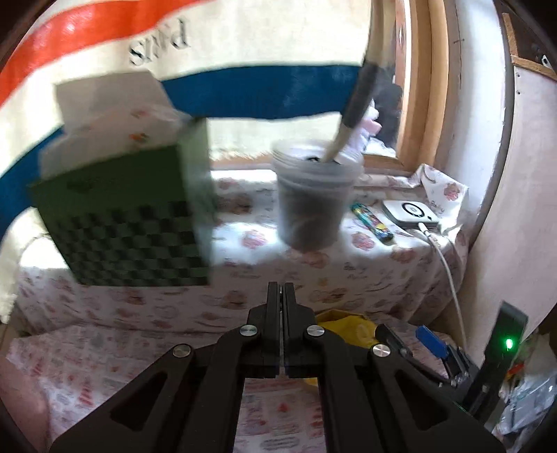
Estimate how far the green checkered box seen at (132, 223) lies from the yellow box seen at (345, 328) in the physical scene. Roughly is fine. Answer: Approximately 11 inches.
Could you estimate how far pixel (172, 242) is from the camera? Roughly is fine. Answer: Around 6 inches.
In terms of distance to the camera, which is greater: the green checkered box seen at (132, 223) or the plastic cup seen at (313, 199)? Answer: I'd go with the plastic cup.
Estimate the real-world distance between the plastic cup seen at (313, 199) and pixel (441, 178). Roughly is fine. Answer: About 10 inches.
Distance of pixel (263, 344) relative to pixel (140, 204)? Roughly is fine. Answer: It's about 5 inches.
At what distance from the camera does pixel (441, 178) appear? Roughly is fine. Answer: Depth: 11 inches.
What's the camera's distance to pixel (263, 344)? Roughly is fine. Answer: Maybe 3 inches.
which one closer to camera, the yellow box seen at (345, 328) or pixel (140, 204)? Answer: Should be pixel (140, 204).
